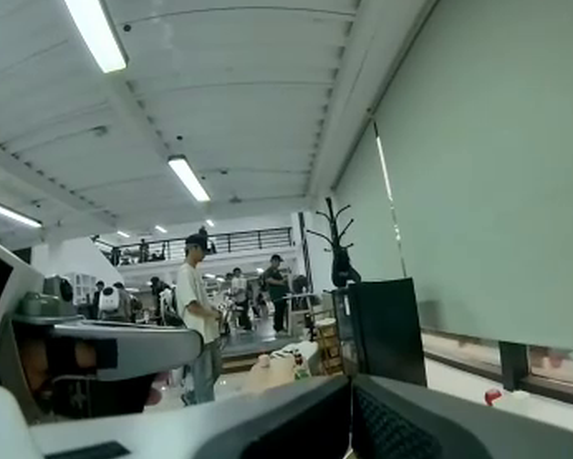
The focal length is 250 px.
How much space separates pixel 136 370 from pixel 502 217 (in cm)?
122.7

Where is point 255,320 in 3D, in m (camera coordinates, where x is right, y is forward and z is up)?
(-0.804, 5.990, -2.191)

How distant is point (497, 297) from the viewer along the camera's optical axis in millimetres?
843

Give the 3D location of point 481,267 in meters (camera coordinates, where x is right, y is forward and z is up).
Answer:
(0.929, 0.957, -0.172)

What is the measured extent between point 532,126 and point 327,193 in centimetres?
351.5

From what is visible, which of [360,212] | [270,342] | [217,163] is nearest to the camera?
[360,212]

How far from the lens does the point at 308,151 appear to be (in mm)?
3483

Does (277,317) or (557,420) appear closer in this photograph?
(557,420)

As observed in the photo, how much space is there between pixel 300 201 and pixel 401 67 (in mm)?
3311

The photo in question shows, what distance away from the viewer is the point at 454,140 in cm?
110.6

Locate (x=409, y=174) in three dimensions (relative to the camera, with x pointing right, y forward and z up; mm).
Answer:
(849, 1609, 407)

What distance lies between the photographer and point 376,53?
1.62 m

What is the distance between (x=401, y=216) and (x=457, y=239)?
660mm

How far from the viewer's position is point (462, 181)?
1.07m

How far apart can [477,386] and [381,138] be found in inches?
79.36

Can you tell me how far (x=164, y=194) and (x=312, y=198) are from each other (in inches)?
101.40

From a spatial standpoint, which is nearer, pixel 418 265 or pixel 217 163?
pixel 418 265

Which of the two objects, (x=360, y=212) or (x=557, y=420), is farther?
(x=360, y=212)

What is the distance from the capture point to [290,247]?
5.31 meters

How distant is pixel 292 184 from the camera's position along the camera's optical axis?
14.617 ft

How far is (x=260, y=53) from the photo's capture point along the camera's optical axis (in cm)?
194.7

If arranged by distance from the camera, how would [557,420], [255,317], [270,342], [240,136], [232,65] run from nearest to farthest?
1. [557,420]
2. [232,65]
3. [240,136]
4. [270,342]
5. [255,317]

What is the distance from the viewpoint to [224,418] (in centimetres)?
6.4
